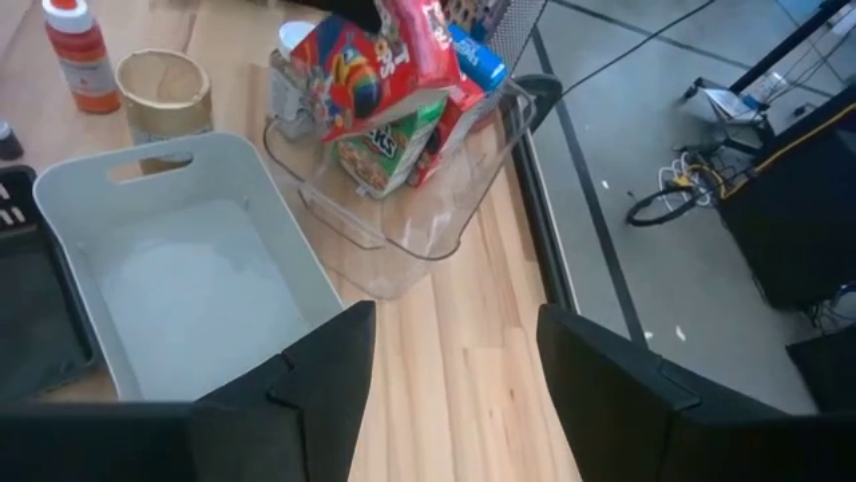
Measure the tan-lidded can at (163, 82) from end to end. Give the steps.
True size ≈ 6.4 cm
Endpoints: (158, 50), (173, 137)
Apparent size = √((173 − 158)² + (137 − 50)²) = 88 px
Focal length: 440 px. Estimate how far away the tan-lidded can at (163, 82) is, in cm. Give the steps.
Distance from the camera = focal length × true size / apparent size = 440 × 6.4 / 88 = 32.0 cm
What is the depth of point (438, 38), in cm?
25.0
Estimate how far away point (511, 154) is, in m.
0.56
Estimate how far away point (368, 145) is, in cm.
40.6
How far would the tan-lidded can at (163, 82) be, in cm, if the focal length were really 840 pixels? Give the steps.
Distance from the camera = focal length × true size / apparent size = 840 × 6.4 / 88 = 61.1 cm
